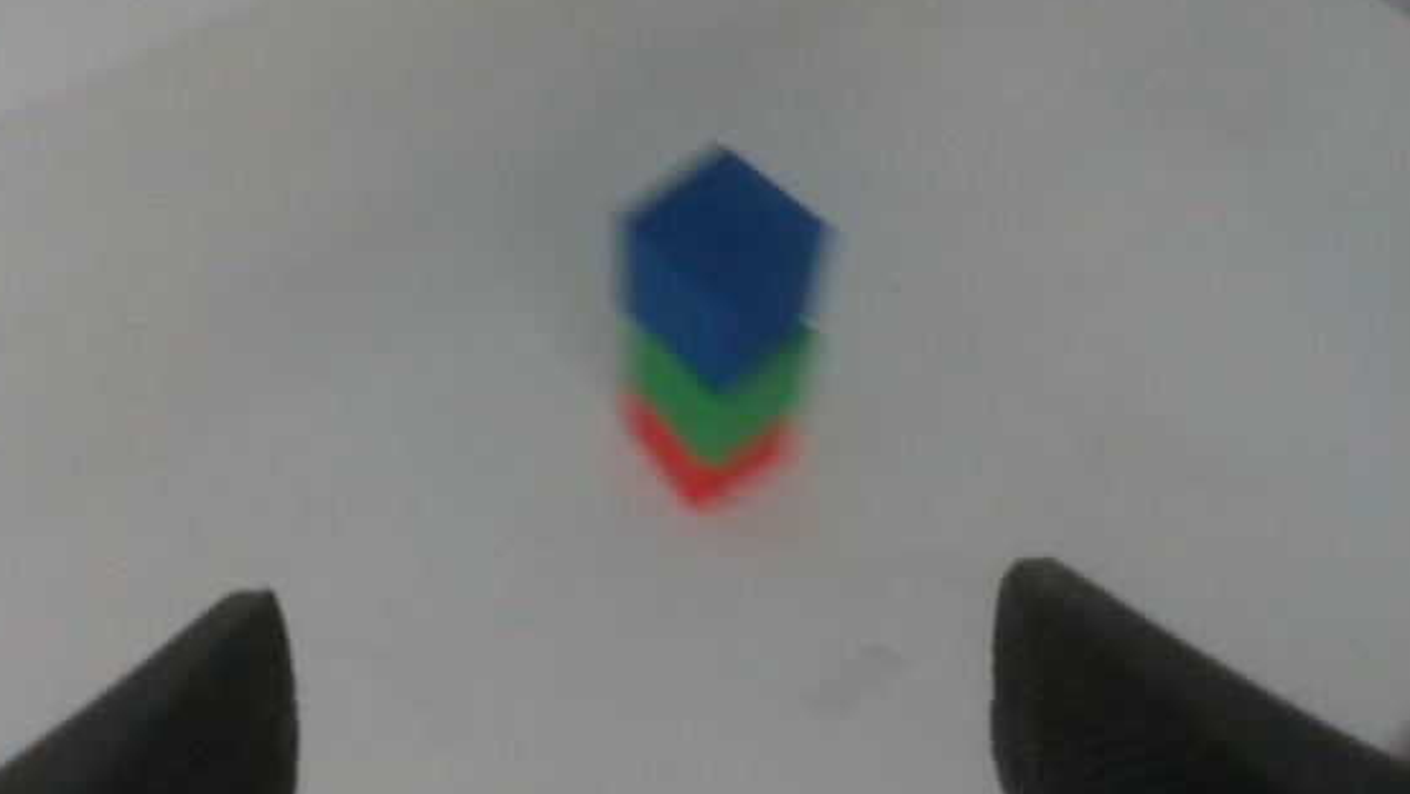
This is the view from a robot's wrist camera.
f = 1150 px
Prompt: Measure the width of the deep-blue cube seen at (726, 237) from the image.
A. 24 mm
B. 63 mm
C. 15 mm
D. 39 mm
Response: B.

